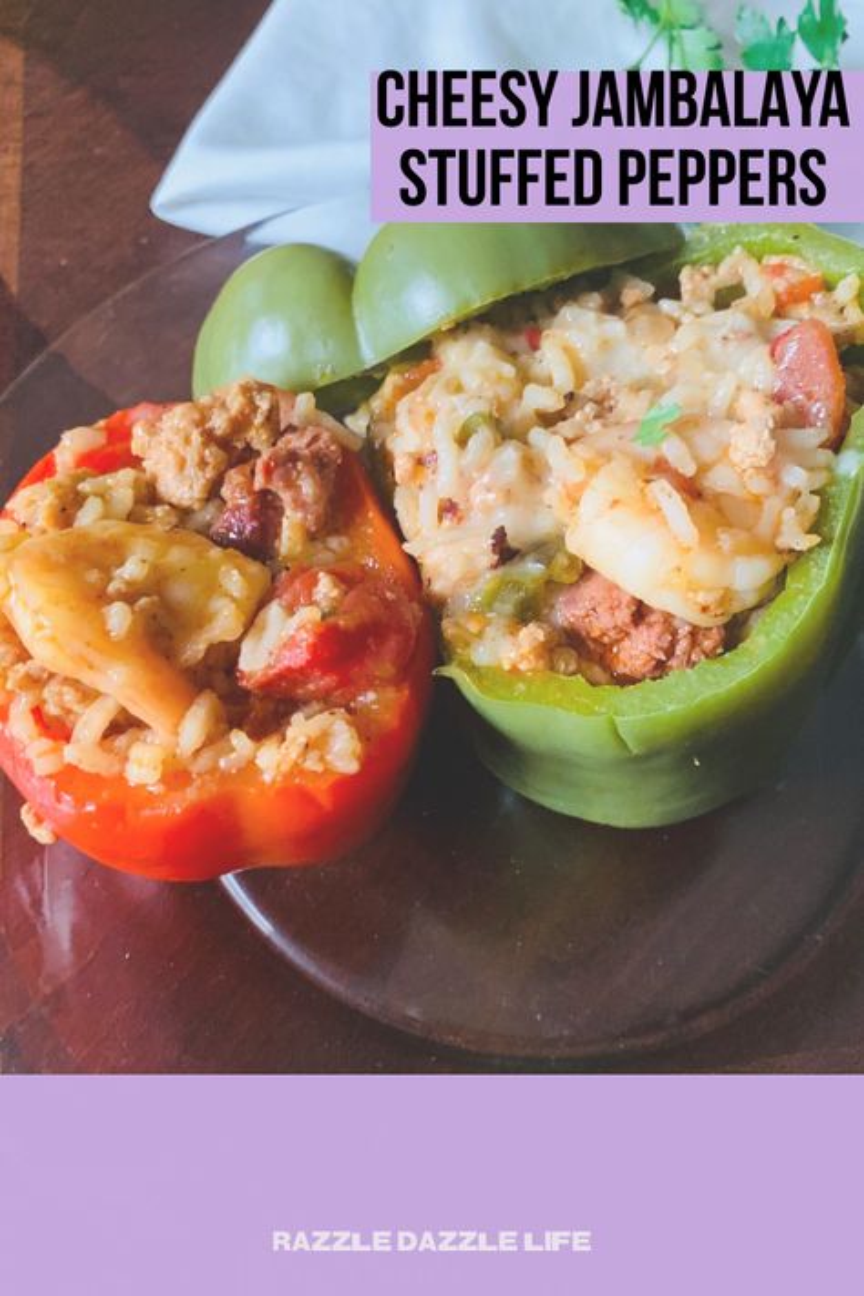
<question>Would you mind estimating how wide the diced tomato at 338,638 is?</question>
<answer>around 24 millimeters</answer>
